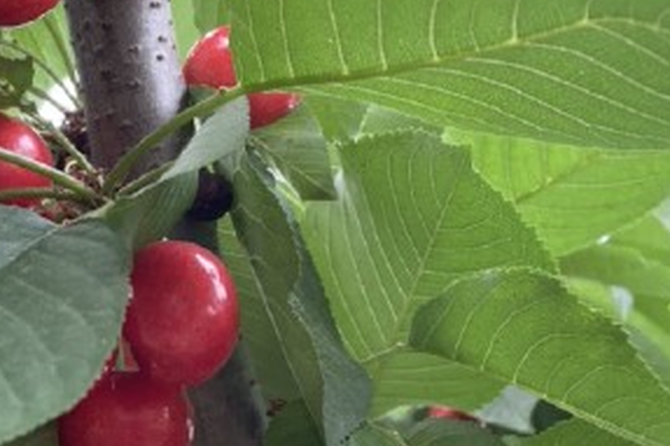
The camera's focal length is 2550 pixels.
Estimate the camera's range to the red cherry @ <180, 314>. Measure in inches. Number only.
16
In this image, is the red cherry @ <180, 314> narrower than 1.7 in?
Yes
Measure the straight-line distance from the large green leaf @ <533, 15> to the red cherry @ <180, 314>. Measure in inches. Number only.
3
